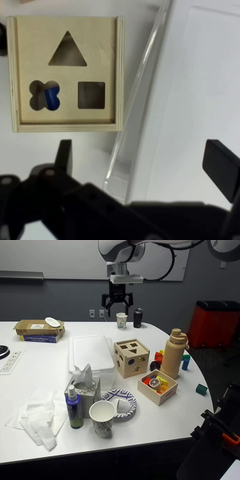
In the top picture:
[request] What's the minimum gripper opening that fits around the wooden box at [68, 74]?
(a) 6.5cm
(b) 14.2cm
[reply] b
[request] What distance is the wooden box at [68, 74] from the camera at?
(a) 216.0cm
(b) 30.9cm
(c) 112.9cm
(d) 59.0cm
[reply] b
